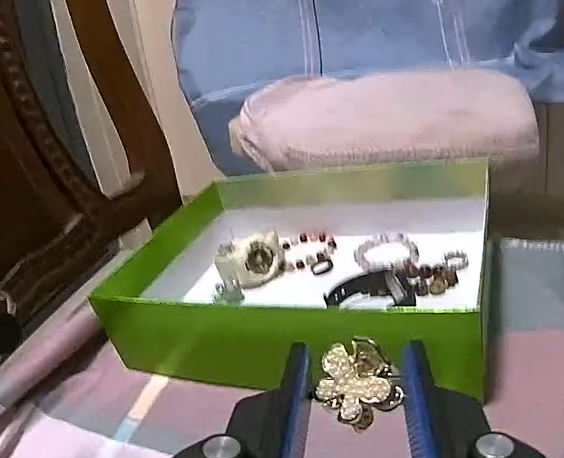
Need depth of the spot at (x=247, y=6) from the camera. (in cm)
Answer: 109.1 centimeters, roughly.
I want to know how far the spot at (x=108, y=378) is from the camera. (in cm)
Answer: Somewhere near 36.1 centimeters.
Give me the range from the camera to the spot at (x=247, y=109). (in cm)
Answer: It's roughly 64.0 centimeters from the lens.
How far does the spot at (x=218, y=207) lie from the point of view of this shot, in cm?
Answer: I'd say 49.6 centimeters.
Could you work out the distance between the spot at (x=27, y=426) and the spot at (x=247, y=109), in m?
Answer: About 0.474 meters apart.
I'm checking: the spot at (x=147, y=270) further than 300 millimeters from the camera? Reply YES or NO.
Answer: YES
